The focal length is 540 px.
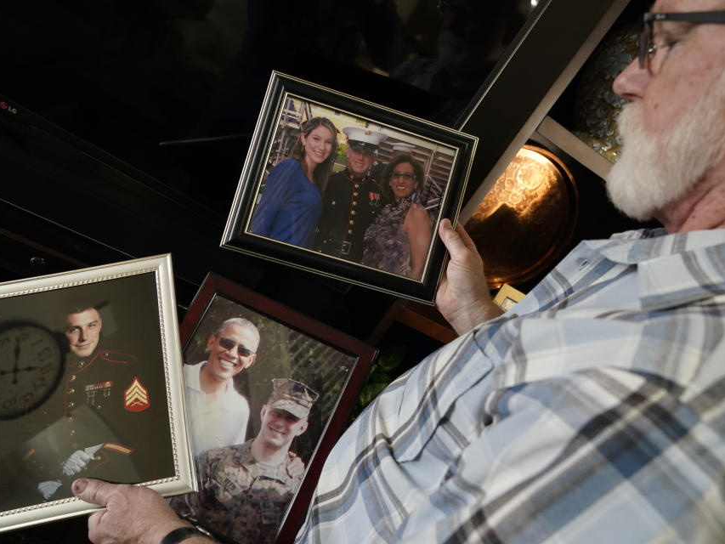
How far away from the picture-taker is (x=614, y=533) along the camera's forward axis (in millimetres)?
477

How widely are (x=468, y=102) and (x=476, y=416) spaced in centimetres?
68

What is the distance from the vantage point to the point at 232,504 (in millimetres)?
1037

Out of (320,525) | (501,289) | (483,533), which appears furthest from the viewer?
(501,289)

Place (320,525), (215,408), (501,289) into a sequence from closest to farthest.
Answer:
(320,525)
(215,408)
(501,289)

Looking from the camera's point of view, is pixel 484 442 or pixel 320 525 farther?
pixel 320 525

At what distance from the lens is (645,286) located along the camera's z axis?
611 mm

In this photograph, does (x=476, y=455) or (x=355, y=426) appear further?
(x=355, y=426)

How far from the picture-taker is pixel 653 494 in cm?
47

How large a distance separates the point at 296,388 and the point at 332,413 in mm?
92

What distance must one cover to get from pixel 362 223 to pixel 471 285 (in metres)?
0.25

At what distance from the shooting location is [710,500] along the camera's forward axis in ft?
1.50

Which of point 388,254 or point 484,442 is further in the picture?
point 388,254

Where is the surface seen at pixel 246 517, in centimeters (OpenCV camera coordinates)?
(-22, 47, 104)

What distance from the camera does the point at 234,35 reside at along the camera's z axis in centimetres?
101

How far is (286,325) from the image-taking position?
113 centimetres

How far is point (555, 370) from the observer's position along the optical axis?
58 cm

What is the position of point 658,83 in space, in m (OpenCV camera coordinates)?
(0.41, -0.26, 0.74)

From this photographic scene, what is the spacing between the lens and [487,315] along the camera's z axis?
111 centimetres

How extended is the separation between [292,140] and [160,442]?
1.97 ft

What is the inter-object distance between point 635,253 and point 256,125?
0.75 metres

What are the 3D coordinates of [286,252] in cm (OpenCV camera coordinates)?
(-15, -4, 103)

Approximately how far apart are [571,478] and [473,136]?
0.74 meters
